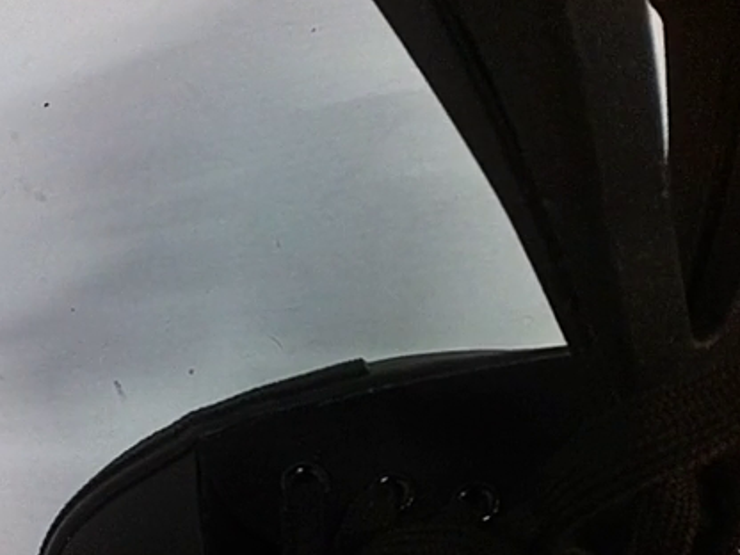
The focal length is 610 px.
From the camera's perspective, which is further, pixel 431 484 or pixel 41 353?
pixel 41 353

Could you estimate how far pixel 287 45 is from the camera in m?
0.200

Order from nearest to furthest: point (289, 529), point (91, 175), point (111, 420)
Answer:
1. point (289, 529)
2. point (111, 420)
3. point (91, 175)

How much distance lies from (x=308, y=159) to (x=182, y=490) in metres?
0.107

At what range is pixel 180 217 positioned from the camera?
0.182 meters

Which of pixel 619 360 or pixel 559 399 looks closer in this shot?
pixel 619 360

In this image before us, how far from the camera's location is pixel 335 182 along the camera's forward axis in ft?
0.584

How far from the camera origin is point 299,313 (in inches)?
6.53

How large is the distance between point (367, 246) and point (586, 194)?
0.119 m

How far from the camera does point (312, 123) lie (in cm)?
18.7

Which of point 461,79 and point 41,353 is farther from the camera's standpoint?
point 41,353

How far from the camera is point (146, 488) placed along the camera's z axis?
11.4 centimetres

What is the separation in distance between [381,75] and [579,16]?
0.509 ft

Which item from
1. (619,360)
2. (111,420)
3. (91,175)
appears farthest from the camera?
(91,175)

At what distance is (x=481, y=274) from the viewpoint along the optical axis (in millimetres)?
162

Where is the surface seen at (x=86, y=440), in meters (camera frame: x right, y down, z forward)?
(-0.085, 0.048, 0.163)

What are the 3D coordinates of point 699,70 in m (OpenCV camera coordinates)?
(0.047, -0.029, 0.074)

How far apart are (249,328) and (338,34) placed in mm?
105

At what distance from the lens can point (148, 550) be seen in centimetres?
10.6

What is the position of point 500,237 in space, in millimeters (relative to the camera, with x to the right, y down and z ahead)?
(36, -11, 165)

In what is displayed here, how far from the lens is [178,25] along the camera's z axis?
21.3 centimetres

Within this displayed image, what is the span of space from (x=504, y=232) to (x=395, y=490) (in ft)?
0.273

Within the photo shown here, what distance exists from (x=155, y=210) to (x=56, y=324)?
5.0cm
